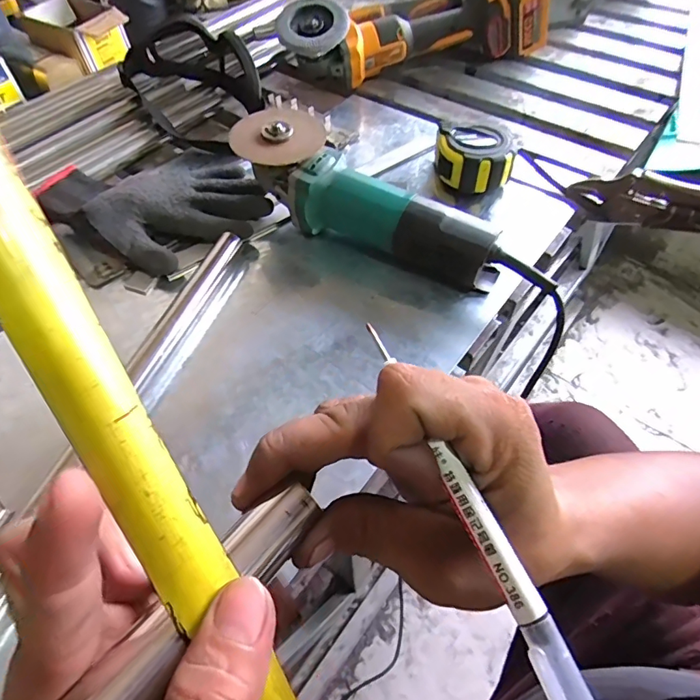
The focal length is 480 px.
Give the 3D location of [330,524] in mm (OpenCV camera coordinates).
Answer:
(-8, 68, 187)

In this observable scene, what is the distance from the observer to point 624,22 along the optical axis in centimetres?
74.8

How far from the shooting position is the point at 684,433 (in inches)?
48.28

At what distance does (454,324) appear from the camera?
420 millimetres

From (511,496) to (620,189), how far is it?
1.461 feet

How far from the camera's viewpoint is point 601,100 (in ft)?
2.14

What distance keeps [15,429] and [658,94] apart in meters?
0.81

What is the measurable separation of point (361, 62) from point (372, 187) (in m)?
0.30

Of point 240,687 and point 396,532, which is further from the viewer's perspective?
point 396,532

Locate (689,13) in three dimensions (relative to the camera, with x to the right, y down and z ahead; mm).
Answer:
(545, -540, 762)

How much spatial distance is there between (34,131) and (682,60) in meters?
0.89

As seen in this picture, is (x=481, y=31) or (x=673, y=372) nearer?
(x=481, y=31)

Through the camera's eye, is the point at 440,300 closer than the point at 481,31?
Yes

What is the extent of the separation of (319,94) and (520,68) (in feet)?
0.97

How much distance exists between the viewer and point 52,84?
0.65 metres

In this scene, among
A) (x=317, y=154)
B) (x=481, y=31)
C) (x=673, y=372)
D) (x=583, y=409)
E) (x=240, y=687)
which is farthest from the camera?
(x=673, y=372)

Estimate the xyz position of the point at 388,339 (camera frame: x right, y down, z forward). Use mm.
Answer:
(34, -9, 419)

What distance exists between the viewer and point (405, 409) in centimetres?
16.5

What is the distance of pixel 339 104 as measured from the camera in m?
0.65

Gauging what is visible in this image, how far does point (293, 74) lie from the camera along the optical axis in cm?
72.0

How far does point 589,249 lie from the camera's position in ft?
4.25

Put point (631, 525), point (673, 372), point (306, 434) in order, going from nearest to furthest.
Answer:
point (306, 434) → point (631, 525) → point (673, 372)

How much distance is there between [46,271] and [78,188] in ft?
1.48
